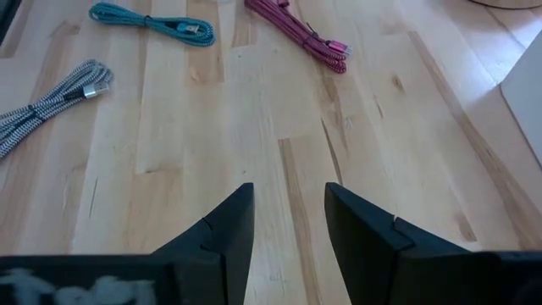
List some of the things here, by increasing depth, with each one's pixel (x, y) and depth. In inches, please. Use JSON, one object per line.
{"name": "pink braided cable", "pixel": [332, 55], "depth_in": 11.2}
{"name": "black and white braided cable", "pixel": [91, 78], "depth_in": 11.4}
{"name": "teal braided cable", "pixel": [195, 32], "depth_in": 12.5}

